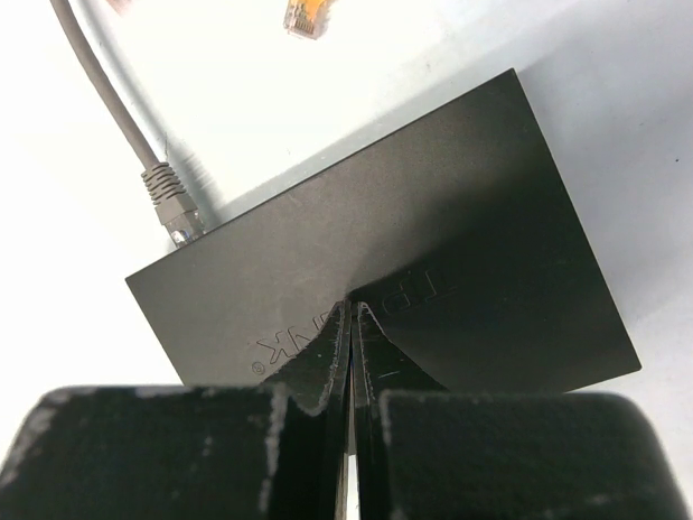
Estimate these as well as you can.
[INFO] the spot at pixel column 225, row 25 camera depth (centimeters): 16.4
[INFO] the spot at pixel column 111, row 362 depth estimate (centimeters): 21.7
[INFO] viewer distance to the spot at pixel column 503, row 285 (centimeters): 13.5
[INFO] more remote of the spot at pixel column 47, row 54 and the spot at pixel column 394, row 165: spot at pixel column 47, row 54
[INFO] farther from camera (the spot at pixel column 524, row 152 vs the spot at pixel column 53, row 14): spot at pixel column 53, row 14
